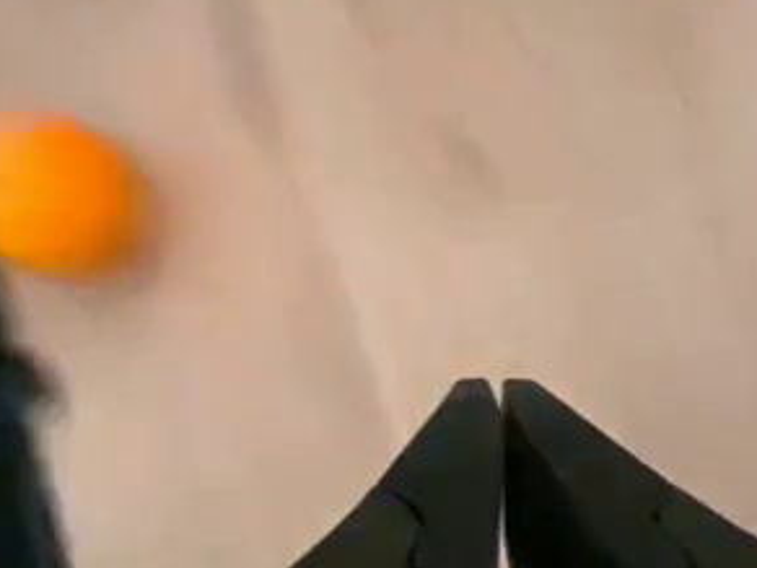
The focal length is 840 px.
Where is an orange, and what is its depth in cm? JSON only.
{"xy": [34, 188], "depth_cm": 34.9}
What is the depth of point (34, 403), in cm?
42.5
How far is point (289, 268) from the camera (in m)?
0.369
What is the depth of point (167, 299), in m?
0.396
